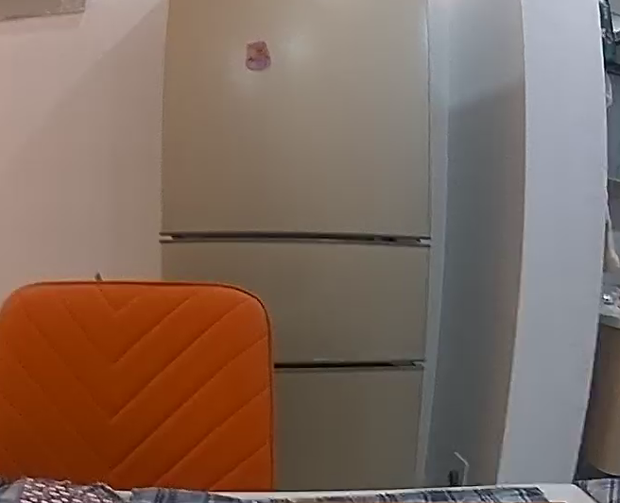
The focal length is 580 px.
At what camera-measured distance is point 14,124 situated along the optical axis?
4.827 feet

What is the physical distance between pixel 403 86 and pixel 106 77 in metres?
0.846

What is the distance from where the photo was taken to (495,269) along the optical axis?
1.378 metres

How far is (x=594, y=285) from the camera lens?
128.5cm

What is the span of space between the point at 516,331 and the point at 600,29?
32.14 inches

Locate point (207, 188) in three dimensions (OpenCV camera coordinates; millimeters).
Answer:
(-186, -121, 1062)

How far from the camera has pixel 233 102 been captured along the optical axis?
42.09 inches

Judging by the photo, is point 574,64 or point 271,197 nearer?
point 271,197

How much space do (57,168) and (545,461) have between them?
1491mm

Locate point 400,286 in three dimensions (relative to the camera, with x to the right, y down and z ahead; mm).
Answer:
(175, 65, 1124)

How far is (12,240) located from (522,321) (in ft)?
4.378

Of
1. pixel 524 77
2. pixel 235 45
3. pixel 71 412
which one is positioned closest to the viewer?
pixel 71 412

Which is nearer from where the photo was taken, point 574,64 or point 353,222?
point 353,222

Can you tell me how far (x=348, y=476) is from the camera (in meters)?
1.110

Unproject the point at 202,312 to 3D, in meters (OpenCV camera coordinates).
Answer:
(-0.112, 0.063, 0.600)

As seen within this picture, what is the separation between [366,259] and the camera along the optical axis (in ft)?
3.647

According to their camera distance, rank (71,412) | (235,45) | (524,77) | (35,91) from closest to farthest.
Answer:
(71,412) < (235,45) < (524,77) < (35,91)

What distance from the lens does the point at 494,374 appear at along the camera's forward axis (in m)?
1.339

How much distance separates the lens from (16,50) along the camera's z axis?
1.465 metres

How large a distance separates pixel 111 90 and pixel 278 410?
1003 mm

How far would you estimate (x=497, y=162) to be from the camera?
54.70 inches

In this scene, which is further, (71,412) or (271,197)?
(271,197)

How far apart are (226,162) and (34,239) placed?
741 millimetres
